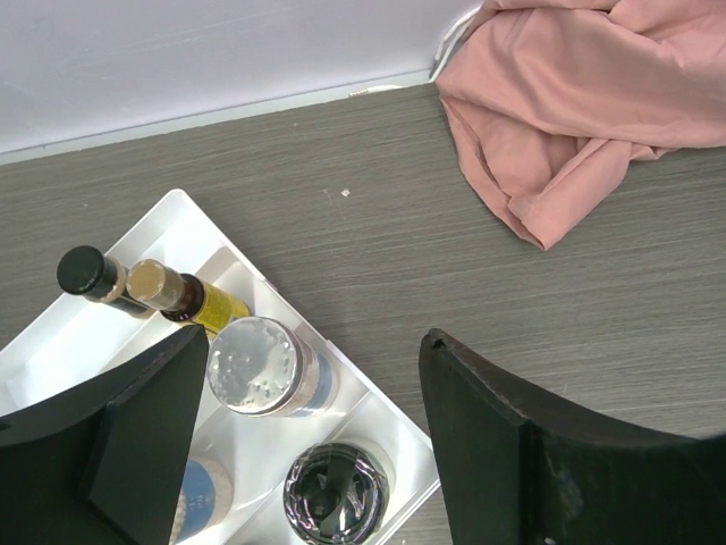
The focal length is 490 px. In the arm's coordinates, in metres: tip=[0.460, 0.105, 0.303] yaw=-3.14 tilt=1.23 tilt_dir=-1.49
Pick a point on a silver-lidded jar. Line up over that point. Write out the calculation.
Silver-lidded jar: pixel (339, 481)
Going straight down, the gripper lands at: (382, 411)
Gap right in the picture ≈ -0.018 m
Gap up in the picture ≈ -0.049 m
Picture right, in the arm's axes = (cos(yaw), sin(yaw)) = (cos(-3.14), sin(-3.14)) = (-1.000, -0.002)
Picture up, in the arm's axes = (-sin(yaw), cos(yaw)) = (0.002, -1.000)
Move = gap right × picture right + gap up × picture up = -0.018 × (-1.000, -0.002) + (-0.049) × (0.002, -1.000) = (0.018, 0.049) m
Target = tip + move = (0.460, 0.105) + (0.018, 0.049) = (0.478, 0.154) m
Length of the move = √(0.018² + 0.049²) = 0.052 m
Lined up before moving (within 0.02 m)? 0.052 ≥ 0.02, so no
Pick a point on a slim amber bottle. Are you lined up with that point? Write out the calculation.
Slim amber bottle: pixel (185, 298)
Going straight down, the gripper lands at: (382, 411)
Gap right in the picture ≈ -0.125 m
Gap up in the picture ≈ 0.070 m
Picture right, in the arm's axes = (cos(yaw), sin(yaw)) = (cos(-3.14), sin(-3.14)) = (-1.000, -0.002)
Picture up, in the arm's axes = (-sin(yaw), cos(yaw)) = (0.002, -1.000)
Move = gap right × picture right + gap up × picture up = -0.125 × (-1.000, -0.002) + 0.070 × (0.002, -1.000) = (0.125, -0.070) m
Target = tip + move = (0.460, 0.105) + (0.125, -0.070) = (0.585, 0.035) m
Length of the move = √(0.125² + (-0.070)²) = 0.143 m
Lined up (within 0.02 m)? 0.143 ≥ 0.02, so no
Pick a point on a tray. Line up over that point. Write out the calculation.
Tray: pixel (82, 337)
Going straight down, the gripper lands at: (382, 411)
Gap right in the picture ≈ -0.292 m
Gap up in the picture ≈ 0.074 m
Picture right, in the arm's axes = (cos(yaw), sin(yaw)) = (cos(-3.14), sin(-3.14)) = (-1.000, -0.002)
Picture up, in the arm's axes = (-sin(yaw), cos(yaw)) = (0.002, -1.000)
Move = gap right × picture right + gap up × picture up = -0.292 × (-1.000, -0.002) + 0.074 × (0.002, -1.000) = (0.292, -0.073) m
Target = tip + move = (0.460, 0.105) + (0.292, -0.073) = (0.752, 0.032) m
Length of the move = √(0.292² + (-0.073)²) = 0.301 m
Lined up before moving (within 0.02 m)? 0.301 ≥ 0.02, so no
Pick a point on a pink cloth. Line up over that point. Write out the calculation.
Pink cloth: pixel (590, 84)
Going straight down, the gripper lands at: (382, 411)
Gap right in the picture ≈ 0.176 m
Gap up in the picture ≈ 0.232 m
Picture right, in the arm's axes = (cos(yaw), sin(yaw)) = (cos(-3.14), sin(-3.14)) = (-1.000, -0.002)
Picture up, in the arm's axes = (-sin(yaw), cos(yaw)) = (0.002, -1.000)
Move = gap right × picture right + gap up × picture up = 0.176 × (-1.000, -0.002) + 0.232 × (0.002, -1.000) = (-0.176, -0.232) m
Target = tip + move = (0.460, 0.105) + (-0.176, -0.232) = (0.284, -0.127) m
Length of the move = √((-0.176)² + (-0.232)²) = 0.291 m
Lined up before moving (within 0.02 m)? 0.291 ≥ 0.02, so no
